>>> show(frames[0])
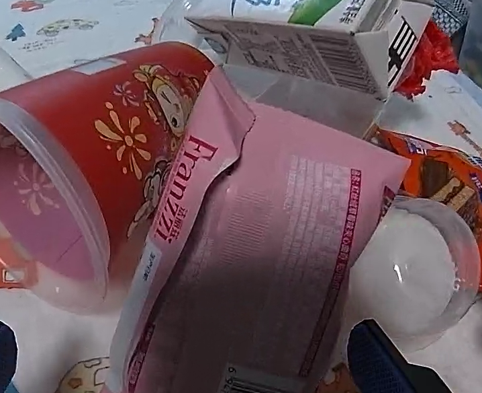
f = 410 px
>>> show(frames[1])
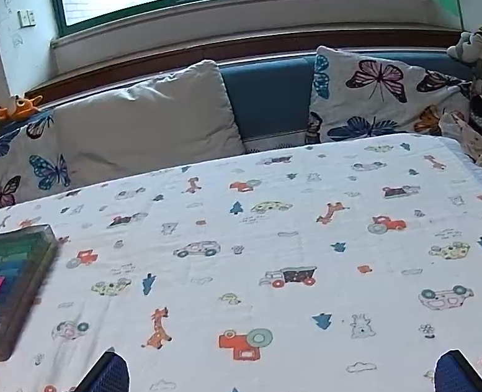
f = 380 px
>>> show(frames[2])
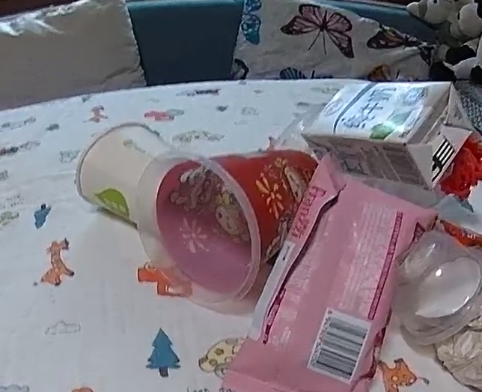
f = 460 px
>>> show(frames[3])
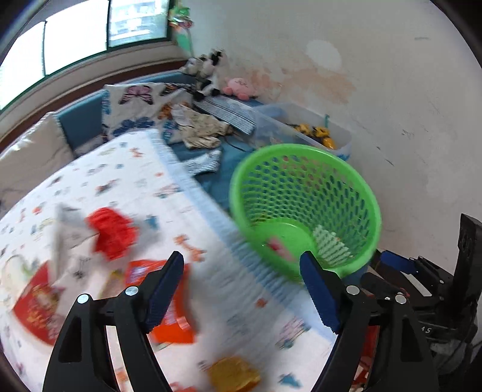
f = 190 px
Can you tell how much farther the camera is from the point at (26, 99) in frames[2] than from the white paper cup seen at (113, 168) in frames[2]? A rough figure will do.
The gap is 76 cm.

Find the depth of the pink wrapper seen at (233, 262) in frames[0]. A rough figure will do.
Its depth is about 11 cm.

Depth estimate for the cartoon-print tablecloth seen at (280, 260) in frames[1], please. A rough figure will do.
Somewhere near 39 cm.

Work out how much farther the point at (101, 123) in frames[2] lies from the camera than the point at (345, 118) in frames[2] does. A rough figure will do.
About 20 cm.

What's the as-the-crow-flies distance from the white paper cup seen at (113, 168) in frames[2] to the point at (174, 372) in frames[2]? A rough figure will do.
Looks like 16 cm.

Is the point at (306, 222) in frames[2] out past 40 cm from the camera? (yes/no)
no

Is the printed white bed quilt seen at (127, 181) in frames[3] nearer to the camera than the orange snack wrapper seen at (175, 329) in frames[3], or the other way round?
the orange snack wrapper

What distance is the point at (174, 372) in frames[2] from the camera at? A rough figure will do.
Depth: 23 cm.

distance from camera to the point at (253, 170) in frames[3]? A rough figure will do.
That's 34 cm.

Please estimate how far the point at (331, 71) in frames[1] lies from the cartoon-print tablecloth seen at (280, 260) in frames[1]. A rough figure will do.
Close to 101 cm.

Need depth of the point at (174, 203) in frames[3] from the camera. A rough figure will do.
That's 29 cm.

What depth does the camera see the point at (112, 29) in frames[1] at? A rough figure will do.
Estimated at 182 cm.

